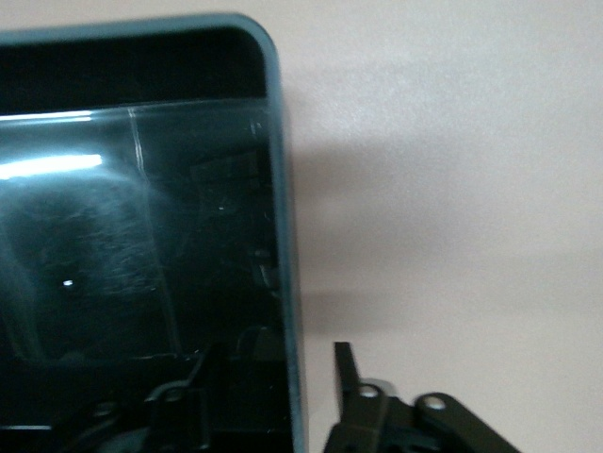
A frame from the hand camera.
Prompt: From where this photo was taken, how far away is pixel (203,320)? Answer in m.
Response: About 0.229 m

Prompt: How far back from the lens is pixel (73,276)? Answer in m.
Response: About 0.228 m

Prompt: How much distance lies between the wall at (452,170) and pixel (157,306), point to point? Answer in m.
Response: About 0.196 m

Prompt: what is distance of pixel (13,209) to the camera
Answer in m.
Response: About 0.218 m

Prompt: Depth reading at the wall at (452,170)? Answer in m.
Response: About 0.208 m

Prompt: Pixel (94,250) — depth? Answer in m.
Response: About 0.222 m

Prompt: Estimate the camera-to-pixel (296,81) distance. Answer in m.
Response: About 0.205 m

